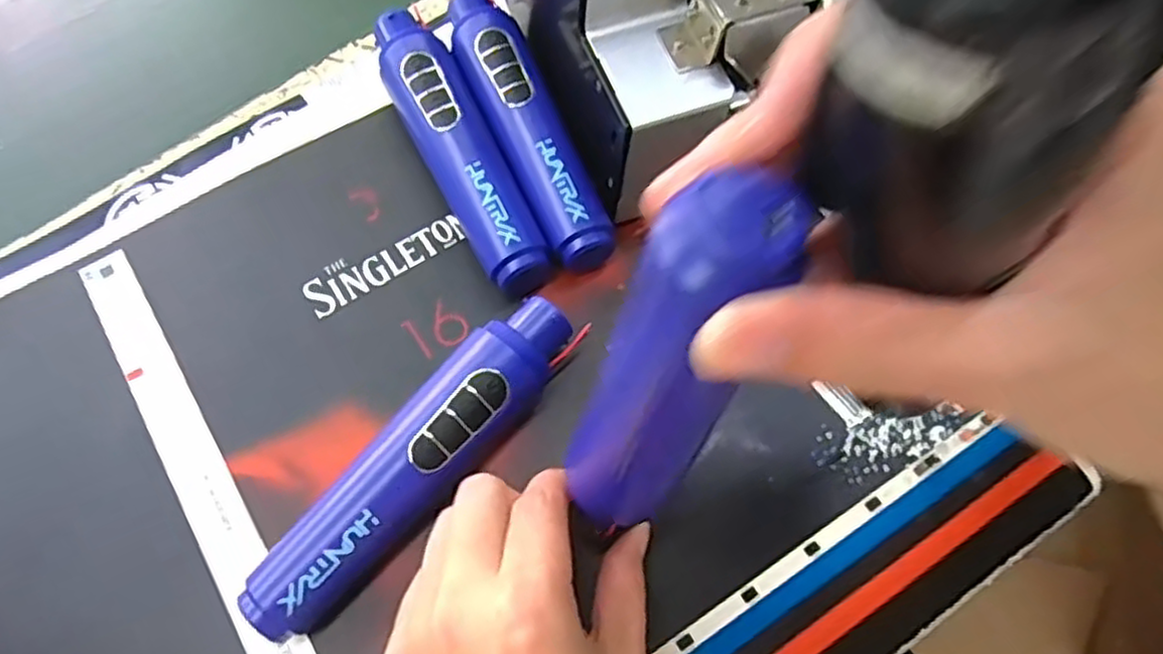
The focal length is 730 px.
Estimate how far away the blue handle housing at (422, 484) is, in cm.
30.7
